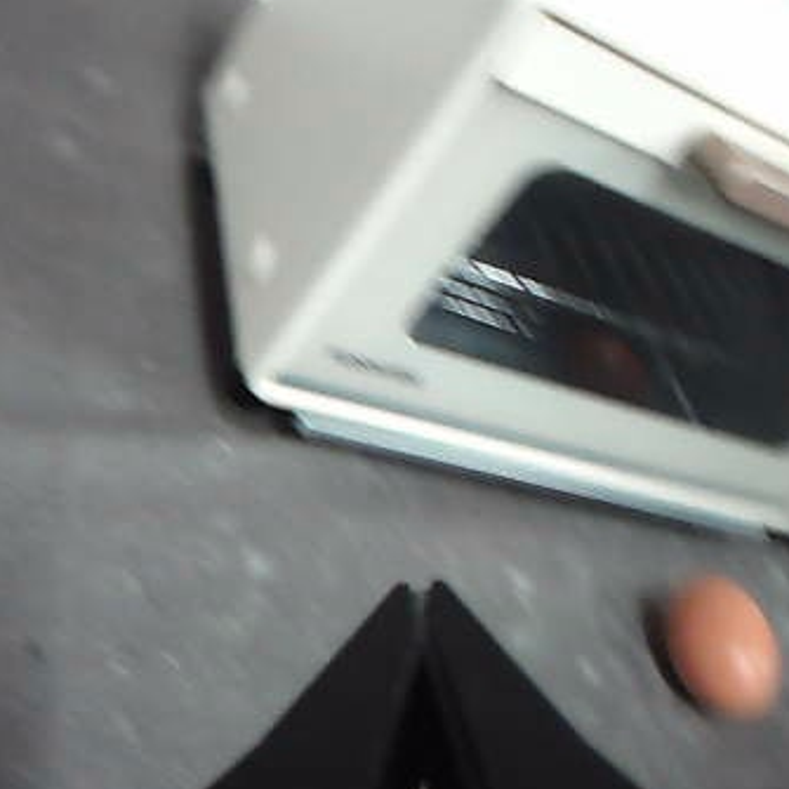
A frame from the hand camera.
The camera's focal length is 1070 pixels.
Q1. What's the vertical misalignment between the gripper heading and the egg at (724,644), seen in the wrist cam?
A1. That's 19.5 cm down, gripper frame.

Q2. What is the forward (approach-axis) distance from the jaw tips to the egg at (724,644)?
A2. Around 26.7 cm to go.

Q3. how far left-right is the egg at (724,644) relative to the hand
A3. About 12.3 cm right, I think.

